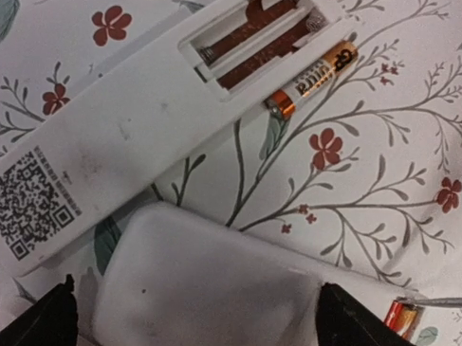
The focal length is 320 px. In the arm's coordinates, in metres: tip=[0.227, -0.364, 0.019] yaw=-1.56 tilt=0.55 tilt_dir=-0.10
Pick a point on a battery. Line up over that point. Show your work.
Battery: at (282, 102)
Going straight down, the gripper lands at: (197, 304)
Offset right in the image ≈ 0.030 m
Offset up in the image ≈ 0.066 m
Image right, in the arm's axes = (cos(yaw), sin(yaw)) = (cos(-1.56), sin(-1.56)) = (0.011, -1.000)
Image up, in the arm's axes = (-sin(yaw), cos(yaw)) = (1.000, 0.011)
Move = offset right * image right + offset up * image up = 0.030 * (0.011, -1.000) + 0.066 * (1.000, 0.011) = (0.066, -0.029) m
Target = tip + move = (0.227, -0.364) + (0.066, -0.029) = (0.293, -0.393) m
Length of the move = sqrt(0.066^2 + (-0.029)^2) = 0.072 m
Lined up before moving (within 0.02 m)? 0.072 >= 0.02, so no
